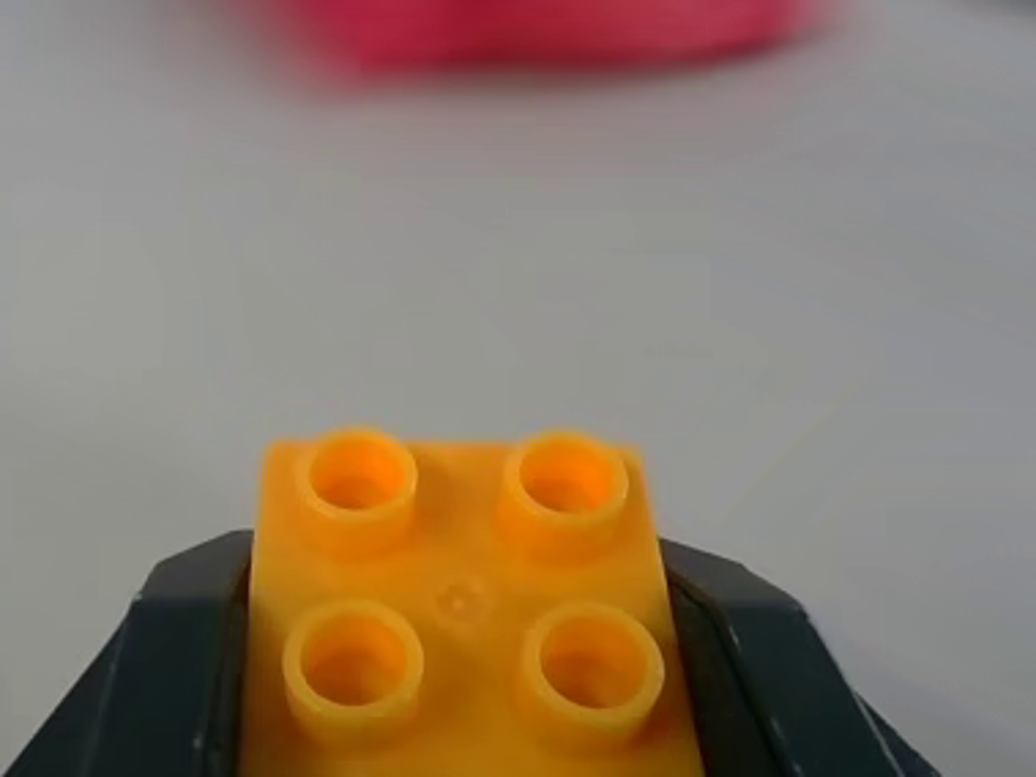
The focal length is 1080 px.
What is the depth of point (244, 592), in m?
0.08
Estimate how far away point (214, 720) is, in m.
0.07
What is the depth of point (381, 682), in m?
0.08
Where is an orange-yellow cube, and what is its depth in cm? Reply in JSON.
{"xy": [466, 690], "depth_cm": 7.7}
